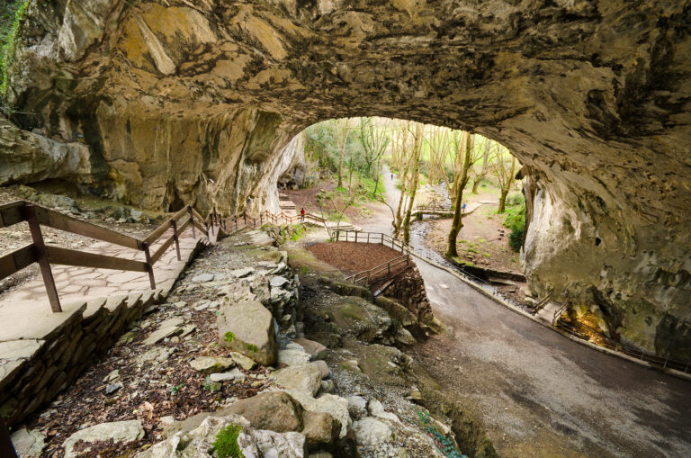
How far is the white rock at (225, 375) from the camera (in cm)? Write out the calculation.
Opposite edges: (208, 377), (245, 375)
Physical size ≈ 34.5 cm
Size in the image = √((245 - 208)² + (377 - 375)²) = 37 px
Focal length ≈ 270 px
Distance = focal length · physical size / size in the image = 270 · 34.5 / 37 = 251.8 cm
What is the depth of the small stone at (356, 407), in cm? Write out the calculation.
Opposite edges: (356, 395), (357, 419)
Physical size ≈ 26.7 cm
Size in the image = √((357 - 356)² + (419 - 395)²) = 24 px
Distance = focal length · physical size / size in the image = 270 · 26.7 / 24 = 300.4 cm
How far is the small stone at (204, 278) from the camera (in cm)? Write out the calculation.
Opposite edges: (192, 279), (214, 276)
Physical size ≈ 37.3 cm
Size in the image = √((214 - 192)² + (279 - 276)²) = 22 px
Distance = focal length · physical size / size in the image = 270 · 37.3 / 22 = 457.8 cm
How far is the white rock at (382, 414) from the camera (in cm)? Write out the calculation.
Opposite edges: (370, 400), (398, 423)
Physical size ≈ 43.1 cm
Size in the image = √((398 - 370)² + (423 - 400)²) = 36 px
Distance = focal length · physical size / size in the image = 270 · 43.1 / 36 = 323.2 cm
